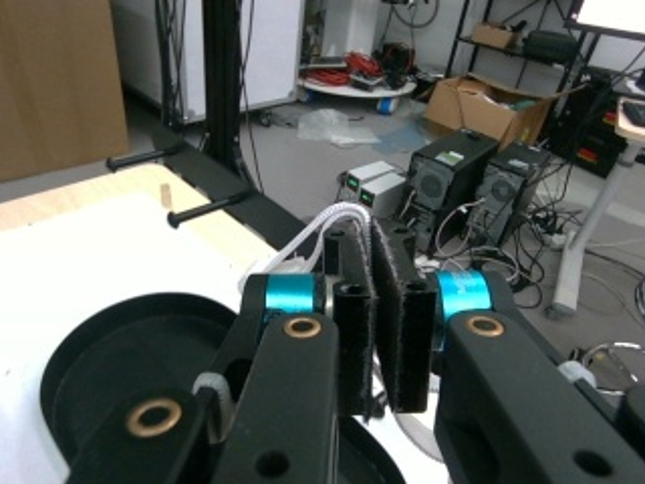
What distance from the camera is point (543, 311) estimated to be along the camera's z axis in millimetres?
1475

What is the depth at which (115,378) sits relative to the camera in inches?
13.60

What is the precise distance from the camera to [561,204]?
2132 millimetres

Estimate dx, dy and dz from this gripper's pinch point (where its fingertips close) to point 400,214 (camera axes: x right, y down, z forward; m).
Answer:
(0.285, -0.109, 1.548)

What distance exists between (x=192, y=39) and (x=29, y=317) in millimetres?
1608

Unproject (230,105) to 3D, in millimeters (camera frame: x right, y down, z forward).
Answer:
(-283, -420, 1349)

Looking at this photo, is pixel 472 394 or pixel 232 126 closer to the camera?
pixel 472 394

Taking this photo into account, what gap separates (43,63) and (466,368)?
1.975 meters

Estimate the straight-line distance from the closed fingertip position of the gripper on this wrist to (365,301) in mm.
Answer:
35

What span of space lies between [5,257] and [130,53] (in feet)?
7.022

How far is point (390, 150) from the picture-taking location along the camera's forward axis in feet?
8.138

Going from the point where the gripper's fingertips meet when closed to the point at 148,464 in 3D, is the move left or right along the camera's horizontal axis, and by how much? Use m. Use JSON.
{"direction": "left", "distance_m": 0.027}

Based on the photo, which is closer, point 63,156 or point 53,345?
point 53,345

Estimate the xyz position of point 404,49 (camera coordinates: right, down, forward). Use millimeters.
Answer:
(588, -1387, 3147)

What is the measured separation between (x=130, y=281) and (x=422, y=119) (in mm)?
2799

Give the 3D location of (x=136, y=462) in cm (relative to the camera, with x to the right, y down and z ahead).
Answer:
(-2.0, 2.3, 4.6)

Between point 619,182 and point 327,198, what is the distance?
3.604ft

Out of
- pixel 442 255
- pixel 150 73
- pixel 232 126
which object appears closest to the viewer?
pixel 232 126

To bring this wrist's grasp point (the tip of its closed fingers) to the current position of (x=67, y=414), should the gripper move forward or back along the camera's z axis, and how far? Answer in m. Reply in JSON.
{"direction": "forward", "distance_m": 0.205}

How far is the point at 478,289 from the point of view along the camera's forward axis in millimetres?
82

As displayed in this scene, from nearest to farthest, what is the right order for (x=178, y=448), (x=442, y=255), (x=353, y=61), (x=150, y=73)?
(x=178, y=448) < (x=442, y=255) < (x=150, y=73) < (x=353, y=61)

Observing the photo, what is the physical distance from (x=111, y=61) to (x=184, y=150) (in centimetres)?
181.6

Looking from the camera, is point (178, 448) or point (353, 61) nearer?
point (178, 448)

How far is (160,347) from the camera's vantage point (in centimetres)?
37.3

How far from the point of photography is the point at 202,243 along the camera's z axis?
498mm

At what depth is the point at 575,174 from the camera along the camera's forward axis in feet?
8.008

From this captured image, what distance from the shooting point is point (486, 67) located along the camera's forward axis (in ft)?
9.702
